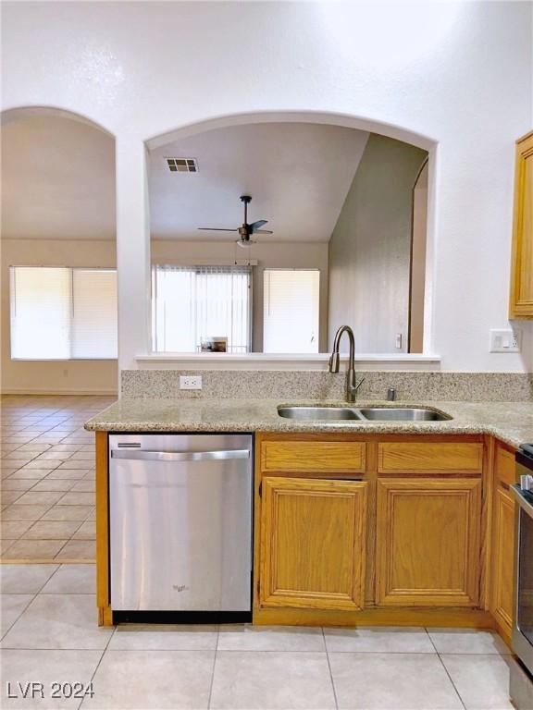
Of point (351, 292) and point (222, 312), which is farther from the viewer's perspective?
point (222, 312)

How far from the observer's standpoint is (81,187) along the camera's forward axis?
5.97 meters

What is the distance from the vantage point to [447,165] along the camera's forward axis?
239 centimetres

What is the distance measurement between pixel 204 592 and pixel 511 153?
101 inches

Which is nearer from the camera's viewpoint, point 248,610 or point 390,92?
point 248,610

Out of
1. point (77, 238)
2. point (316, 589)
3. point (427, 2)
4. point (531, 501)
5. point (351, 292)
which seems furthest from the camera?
point (77, 238)

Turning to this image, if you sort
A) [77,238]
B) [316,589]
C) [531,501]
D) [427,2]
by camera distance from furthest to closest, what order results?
[77,238]
[427,2]
[316,589]
[531,501]

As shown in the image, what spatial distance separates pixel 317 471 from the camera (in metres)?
1.92

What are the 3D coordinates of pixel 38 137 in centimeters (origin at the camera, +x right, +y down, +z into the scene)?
(-226, -216, 462)

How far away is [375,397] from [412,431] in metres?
0.57

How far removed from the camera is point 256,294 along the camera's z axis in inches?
318

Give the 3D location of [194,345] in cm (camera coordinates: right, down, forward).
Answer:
(-124, -17, 805)

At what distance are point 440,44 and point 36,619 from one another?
131 inches

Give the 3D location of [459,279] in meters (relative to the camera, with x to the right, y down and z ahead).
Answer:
(1.01, -0.39, 2.44)

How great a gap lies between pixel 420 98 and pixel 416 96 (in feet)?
0.07

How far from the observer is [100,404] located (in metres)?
7.36

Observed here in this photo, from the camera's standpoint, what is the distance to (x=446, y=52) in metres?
2.36

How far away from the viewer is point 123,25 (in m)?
2.34

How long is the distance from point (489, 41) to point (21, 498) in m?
4.02

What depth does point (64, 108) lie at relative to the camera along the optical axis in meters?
2.36

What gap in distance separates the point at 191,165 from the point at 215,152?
38 cm

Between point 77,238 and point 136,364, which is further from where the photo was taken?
point 77,238

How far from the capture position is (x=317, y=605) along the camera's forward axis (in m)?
1.92
